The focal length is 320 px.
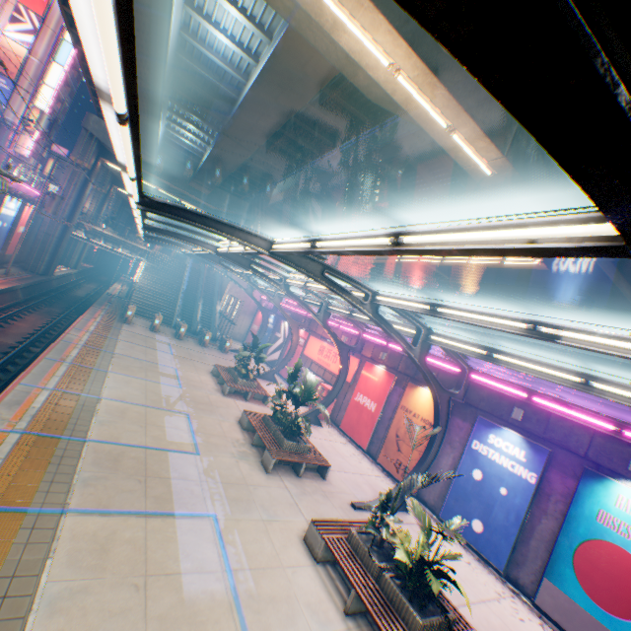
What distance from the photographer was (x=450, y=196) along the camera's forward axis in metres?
17.4

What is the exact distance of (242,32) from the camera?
1287 centimetres

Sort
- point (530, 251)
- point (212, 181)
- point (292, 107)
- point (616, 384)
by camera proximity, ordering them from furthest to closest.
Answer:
point (212, 181)
point (292, 107)
point (616, 384)
point (530, 251)

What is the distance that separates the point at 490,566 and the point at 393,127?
20.6 meters

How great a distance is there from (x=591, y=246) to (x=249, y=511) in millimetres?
9558

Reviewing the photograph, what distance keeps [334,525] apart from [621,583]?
25.0 feet

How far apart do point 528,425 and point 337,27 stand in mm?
13529

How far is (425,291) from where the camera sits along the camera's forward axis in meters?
45.2

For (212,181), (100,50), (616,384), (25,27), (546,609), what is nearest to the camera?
(100,50)

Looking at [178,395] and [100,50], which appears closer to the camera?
[100,50]

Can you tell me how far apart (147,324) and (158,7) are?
69.2 ft

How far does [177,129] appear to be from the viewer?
81.5 feet

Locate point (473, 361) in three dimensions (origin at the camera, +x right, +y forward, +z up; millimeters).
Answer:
(6924, 13805, -2006)

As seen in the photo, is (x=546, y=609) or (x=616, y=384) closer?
(x=616, y=384)

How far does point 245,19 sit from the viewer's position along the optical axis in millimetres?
11906

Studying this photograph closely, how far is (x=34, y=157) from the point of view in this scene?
5091 centimetres

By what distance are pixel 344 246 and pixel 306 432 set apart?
28.3 feet

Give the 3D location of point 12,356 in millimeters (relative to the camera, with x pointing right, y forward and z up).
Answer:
(-13611, 14164, -1837)

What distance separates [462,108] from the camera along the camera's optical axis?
8.59m

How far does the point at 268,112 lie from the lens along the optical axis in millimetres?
14930

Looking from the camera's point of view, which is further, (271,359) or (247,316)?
(247,316)

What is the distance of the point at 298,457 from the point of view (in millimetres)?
11750

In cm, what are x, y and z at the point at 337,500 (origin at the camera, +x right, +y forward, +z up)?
(79, 1118, -655)
